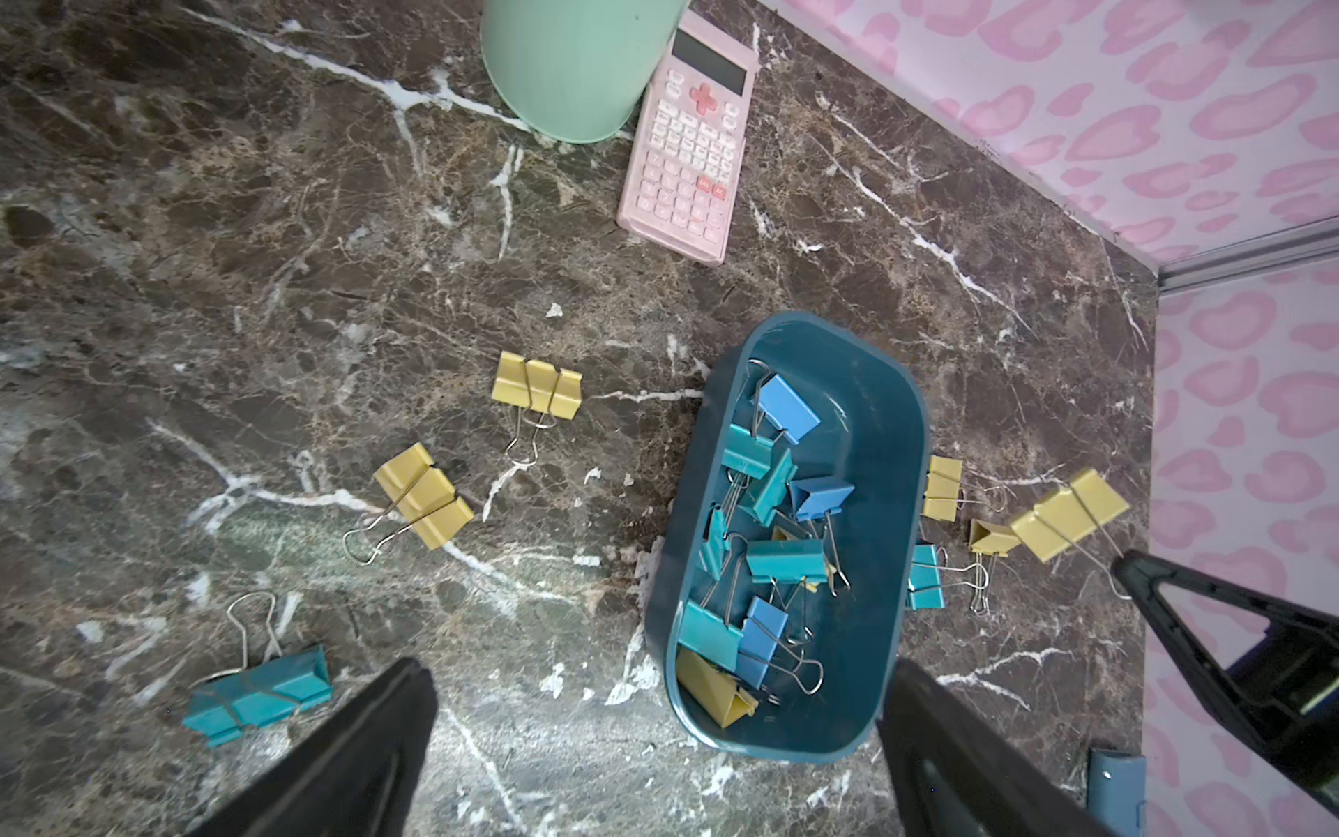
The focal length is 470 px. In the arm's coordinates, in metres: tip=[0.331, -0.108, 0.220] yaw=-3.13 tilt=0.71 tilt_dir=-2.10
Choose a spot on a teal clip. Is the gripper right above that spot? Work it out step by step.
Teal clip: pixel (764, 492)
Spot straight below the gripper: (516, 550)
Offset right in the image ~ 0.162 m
Offset up in the image ~ 0.030 m
Image right, in the arm's axes = (cos(yaw), sin(yaw)) = (cos(-3.13), sin(-3.13)) = (-1.000, -0.012)
Image up, in the arm's axes = (-sin(yaw), cos(yaw)) = (0.012, -1.000)
Move = offset right * image right + offset up * image up = 0.162 * (-1.000, -0.012) + 0.030 * (0.012, -1.000) = (-0.162, -0.032) m
New position = tip + move = (0.331, -0.108) + (-0.162, -0.032) = (0.169, -0.140) m
Length of the move = sqrt((-0.162)**2 + (-0.032)**2) = 0.165 m
Lined up (within 0.02 m)? 0.165 >= 0.02, so no
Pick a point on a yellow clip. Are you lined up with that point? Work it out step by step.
Yellow clip: pixel (713, 687)
Spot straight below the gripper: (516, 550)
Offset right in the image ~ 0.109 m
Offset up in the image ~ -0.075 m
Image right, in the arm's axes = (cos(yaw), sin(yaw)) = (cos(-3.13), sin(-3.13)) = (-1.000, -0.012)
Image up, in the arm's axes = (-sin(yaw), cos(yaw)) = (0.012, -1.000)
Move = offset right * image right + offset up * image up = 0.109 * (-1.000, -0.012) + (-0.075) * (0.012, -1.000) = (-0.110, 0.074) m
New position = tip + move = (0.331, -0.108) + (-0.110, 0.074) = (0.221, -0.034) m
Length of the move = sqrt((-0.110)**2 + 0.074**2) = 0.133 m
Lined up (within 0.02 m)? 0.133 >= 0.02, so no
